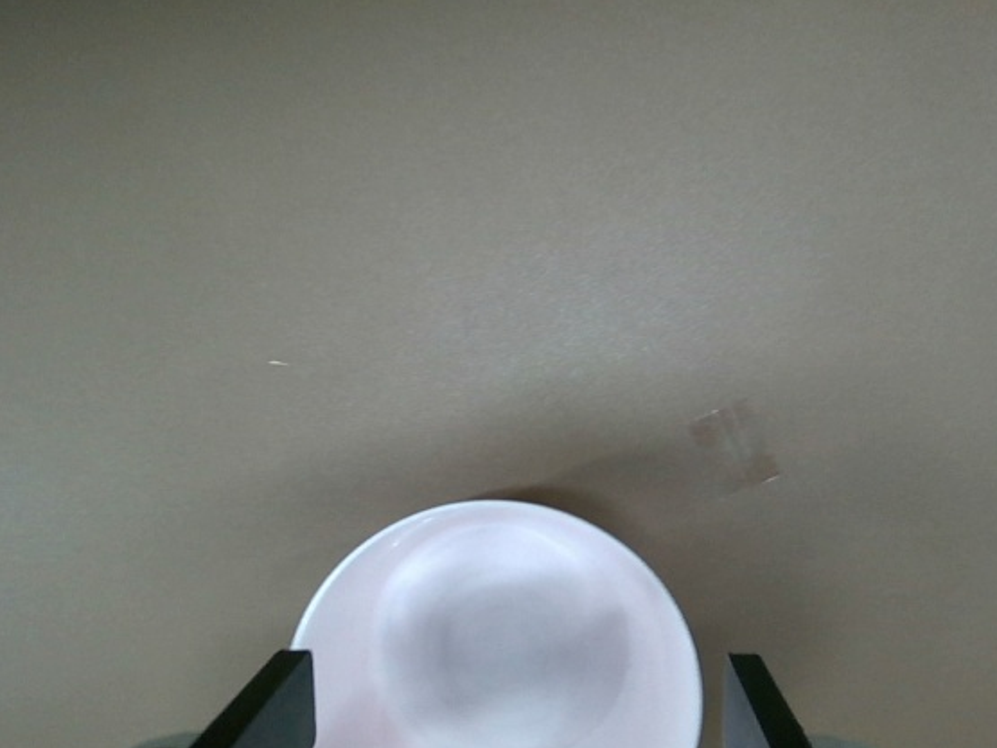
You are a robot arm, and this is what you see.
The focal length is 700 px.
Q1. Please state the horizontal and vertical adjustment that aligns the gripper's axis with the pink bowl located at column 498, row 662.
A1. You'd move 13 millimeters to the left and 34 millimeters down.

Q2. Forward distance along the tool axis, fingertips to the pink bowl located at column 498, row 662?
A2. 74 millimeters along the approach axis.

